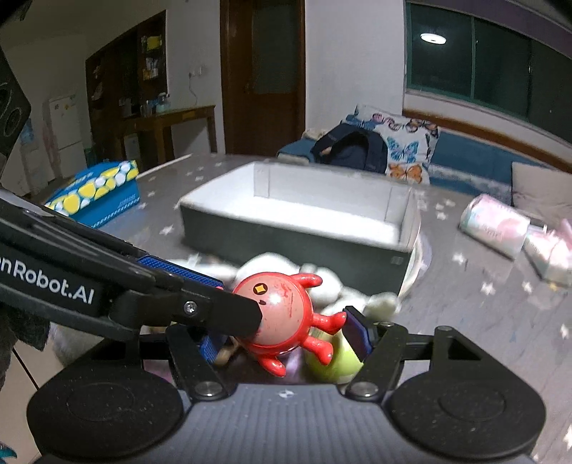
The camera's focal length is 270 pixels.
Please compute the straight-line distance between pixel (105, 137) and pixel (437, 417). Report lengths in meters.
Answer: 4.87 metres
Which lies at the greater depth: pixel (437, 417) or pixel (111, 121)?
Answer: pixel (111, 121)
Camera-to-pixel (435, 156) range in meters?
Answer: 1.60 metres
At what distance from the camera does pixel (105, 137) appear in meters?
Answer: 3.37 metres
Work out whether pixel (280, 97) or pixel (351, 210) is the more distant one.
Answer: pixel (280, 97)
